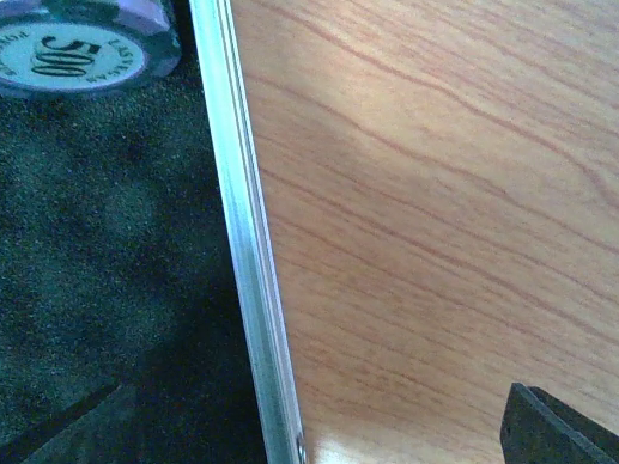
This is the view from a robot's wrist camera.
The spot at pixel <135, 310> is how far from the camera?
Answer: Roughly 11.0 centimeters.
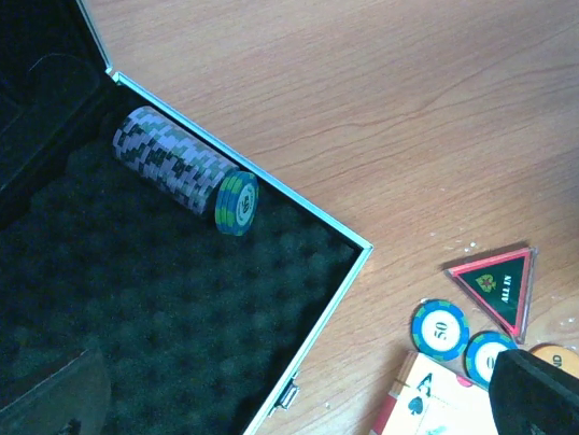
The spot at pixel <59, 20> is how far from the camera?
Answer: Roughly 22.4 centimeters.
